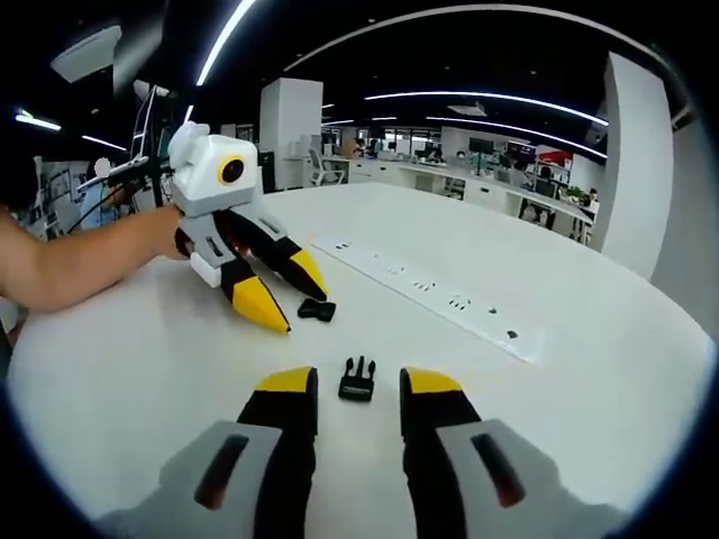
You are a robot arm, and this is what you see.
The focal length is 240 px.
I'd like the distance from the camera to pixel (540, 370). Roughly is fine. About 14 cm.
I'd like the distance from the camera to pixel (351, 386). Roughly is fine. About 13 cm.
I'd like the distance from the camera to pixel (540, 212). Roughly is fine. About 305 cm.
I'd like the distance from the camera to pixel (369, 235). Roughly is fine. About 40 cm.
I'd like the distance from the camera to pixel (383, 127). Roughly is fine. About 509 cm.
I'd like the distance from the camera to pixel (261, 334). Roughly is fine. About 18 cm.
